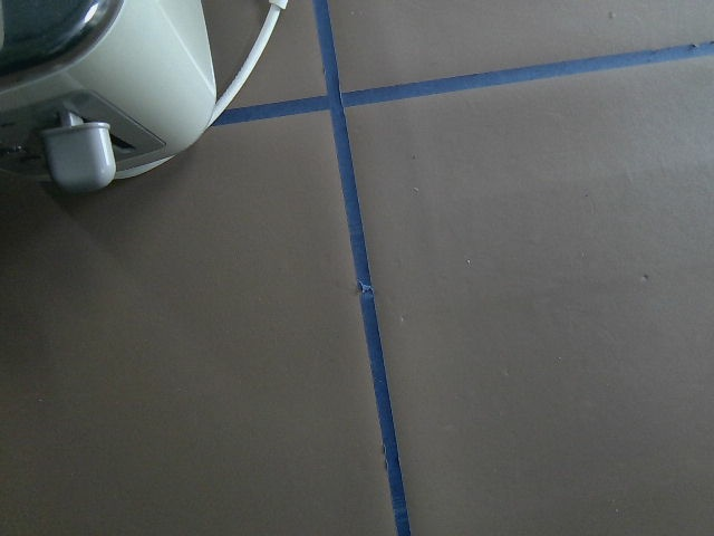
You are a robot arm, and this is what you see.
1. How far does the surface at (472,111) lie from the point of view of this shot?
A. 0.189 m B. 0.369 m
B. 0.369 m
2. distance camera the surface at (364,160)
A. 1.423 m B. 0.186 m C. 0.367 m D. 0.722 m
C. 0.367 m
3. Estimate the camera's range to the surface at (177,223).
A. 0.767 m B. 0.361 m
B. 0.361 m
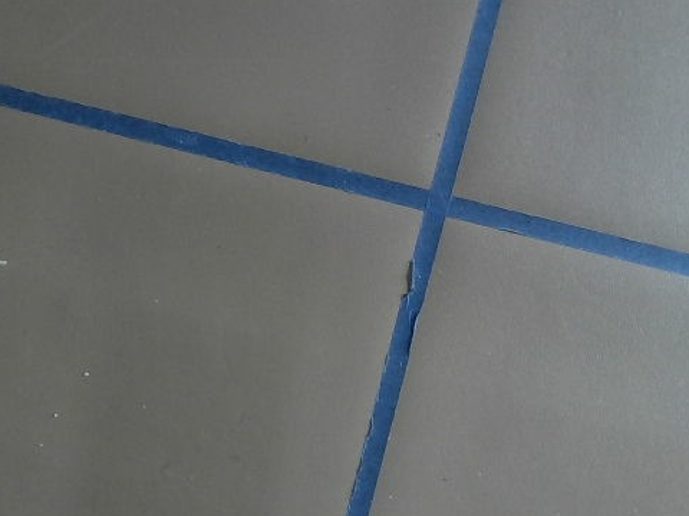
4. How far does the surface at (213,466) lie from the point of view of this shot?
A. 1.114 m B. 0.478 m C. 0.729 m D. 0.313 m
D. 0.313 m
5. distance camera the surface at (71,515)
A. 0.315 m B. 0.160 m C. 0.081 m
A. 0.315 m
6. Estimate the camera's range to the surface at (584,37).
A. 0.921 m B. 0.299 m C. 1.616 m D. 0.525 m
B. 0.299 m
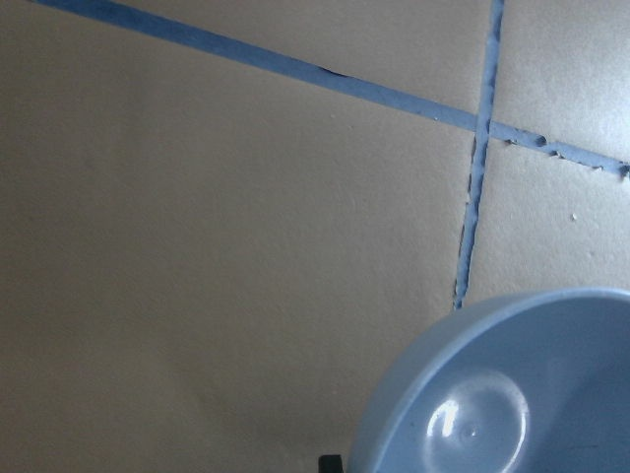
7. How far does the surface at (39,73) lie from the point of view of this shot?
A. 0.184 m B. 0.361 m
A. 0.184 m
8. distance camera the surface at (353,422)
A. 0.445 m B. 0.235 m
B. 0.235 m
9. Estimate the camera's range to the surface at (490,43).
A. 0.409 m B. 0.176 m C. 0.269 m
C. 0.269 m
